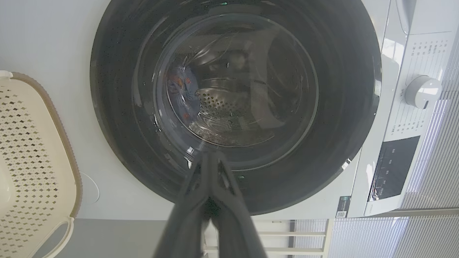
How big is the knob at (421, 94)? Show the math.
Actual size: about 5.4 cm
Opposite edges: (417, 107), (429, 76)
Size in pixels = sqrt((429 - 417)^2 + (107 - 76)^2) = 33 px
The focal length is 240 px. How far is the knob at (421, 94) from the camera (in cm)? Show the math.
Depth = focal length * actual size / size in pixels = 240 * 5.4 / 33 = 39.3 cm
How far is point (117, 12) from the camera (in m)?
0.35
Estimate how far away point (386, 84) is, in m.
0.41
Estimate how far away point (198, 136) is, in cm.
52.0
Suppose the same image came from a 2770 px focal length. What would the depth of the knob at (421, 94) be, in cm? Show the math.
Depth = focal length * actual size / size in pixels = 2770 * 5.4 / 33 = 453.3 cm
